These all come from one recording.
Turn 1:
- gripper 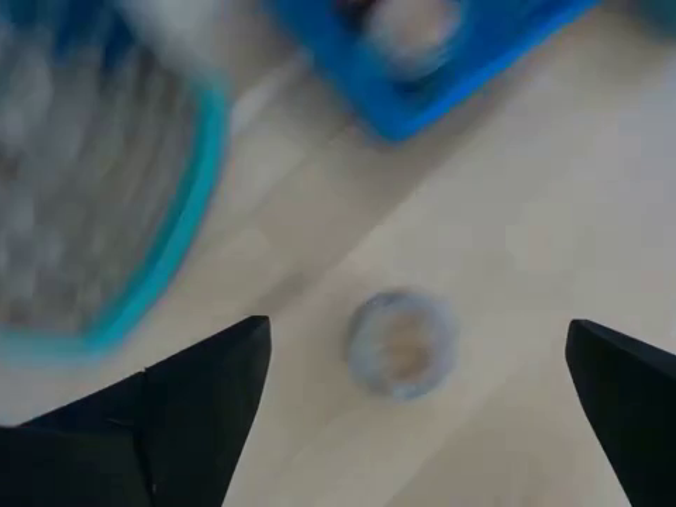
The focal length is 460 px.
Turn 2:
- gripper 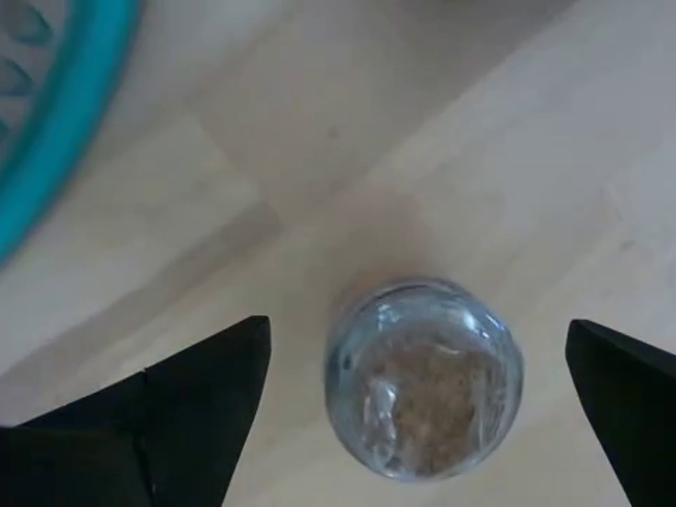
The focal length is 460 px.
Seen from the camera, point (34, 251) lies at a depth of 0.14 m.
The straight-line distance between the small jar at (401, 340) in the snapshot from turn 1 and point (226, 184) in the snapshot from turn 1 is 0.12 m.
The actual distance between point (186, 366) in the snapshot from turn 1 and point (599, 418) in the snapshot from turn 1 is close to 0.08 m.
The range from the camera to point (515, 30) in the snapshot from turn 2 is 0.13 m.
